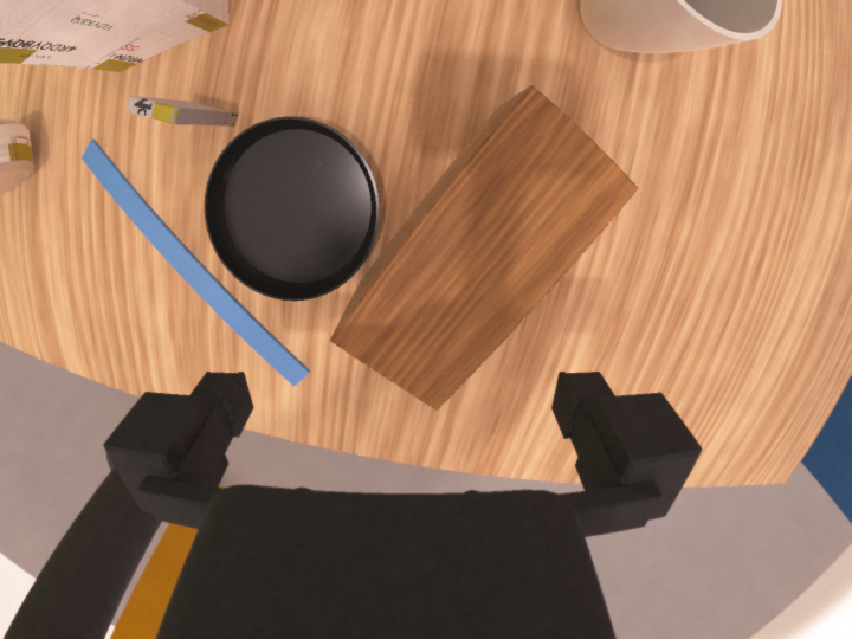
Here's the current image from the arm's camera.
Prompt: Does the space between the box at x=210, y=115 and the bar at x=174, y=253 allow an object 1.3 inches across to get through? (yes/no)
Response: yes

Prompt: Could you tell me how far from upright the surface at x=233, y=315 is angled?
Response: 90°

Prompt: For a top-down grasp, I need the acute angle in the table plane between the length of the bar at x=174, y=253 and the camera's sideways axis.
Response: 49°

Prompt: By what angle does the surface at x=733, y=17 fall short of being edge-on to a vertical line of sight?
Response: 3°

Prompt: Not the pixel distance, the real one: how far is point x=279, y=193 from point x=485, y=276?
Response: 4.6 inches

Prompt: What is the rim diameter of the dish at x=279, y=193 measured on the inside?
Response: 3.5 inches

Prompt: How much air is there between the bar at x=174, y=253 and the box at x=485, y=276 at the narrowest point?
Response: 2.4 inches

